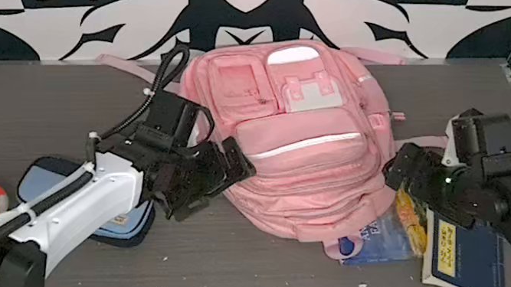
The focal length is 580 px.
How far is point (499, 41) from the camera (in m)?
1.264
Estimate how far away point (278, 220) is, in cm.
94.7
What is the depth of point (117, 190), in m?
0.618
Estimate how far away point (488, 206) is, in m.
0.611
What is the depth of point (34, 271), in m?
0.478
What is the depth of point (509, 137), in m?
0.656
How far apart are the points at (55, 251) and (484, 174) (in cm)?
46.7
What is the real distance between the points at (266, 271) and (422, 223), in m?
0.280
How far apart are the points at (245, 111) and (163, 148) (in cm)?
38.1
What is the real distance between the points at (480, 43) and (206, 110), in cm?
77.6
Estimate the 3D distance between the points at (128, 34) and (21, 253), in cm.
82.0
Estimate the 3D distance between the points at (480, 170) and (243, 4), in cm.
65.1
